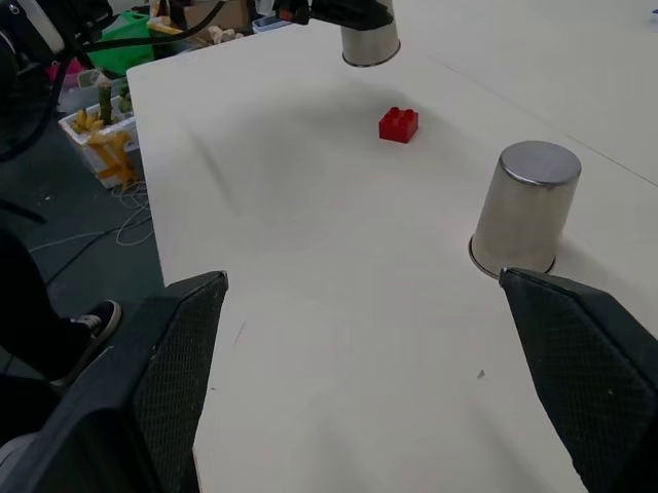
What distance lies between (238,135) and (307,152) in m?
0.091

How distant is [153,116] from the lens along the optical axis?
0.496 m

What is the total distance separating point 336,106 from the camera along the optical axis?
0.455 m

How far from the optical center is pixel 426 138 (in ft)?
1.295

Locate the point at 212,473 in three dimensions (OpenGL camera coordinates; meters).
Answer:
(-0.056, -0.115, -0.202)

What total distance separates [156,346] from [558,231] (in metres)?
0.253

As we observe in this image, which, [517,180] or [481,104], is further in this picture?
[481,104]

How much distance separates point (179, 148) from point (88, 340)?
0.903 m

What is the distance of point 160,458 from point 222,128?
43.2 cm

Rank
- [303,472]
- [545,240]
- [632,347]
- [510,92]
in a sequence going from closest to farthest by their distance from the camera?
[632,347] → [303,472] → [545,240] → [510,92]

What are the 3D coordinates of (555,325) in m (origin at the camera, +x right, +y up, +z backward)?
(0.046, -0.016, -0.080)

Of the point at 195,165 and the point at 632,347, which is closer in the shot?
the point at 632,347

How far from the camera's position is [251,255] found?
312 mm

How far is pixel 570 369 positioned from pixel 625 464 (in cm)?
1.7

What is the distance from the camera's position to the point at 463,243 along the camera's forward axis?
298mm

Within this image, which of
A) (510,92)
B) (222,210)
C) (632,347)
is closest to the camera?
(632,347)

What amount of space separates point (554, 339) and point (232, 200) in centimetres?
31.4

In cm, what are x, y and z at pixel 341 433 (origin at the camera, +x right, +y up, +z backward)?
(0.9, -9.7, -20.9)

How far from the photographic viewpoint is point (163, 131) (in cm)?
46.5

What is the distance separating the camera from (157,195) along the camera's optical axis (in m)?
0.381

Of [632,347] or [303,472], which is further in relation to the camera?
[303,472]

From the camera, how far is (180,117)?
48.6 cm

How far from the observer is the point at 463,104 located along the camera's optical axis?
43.1cm
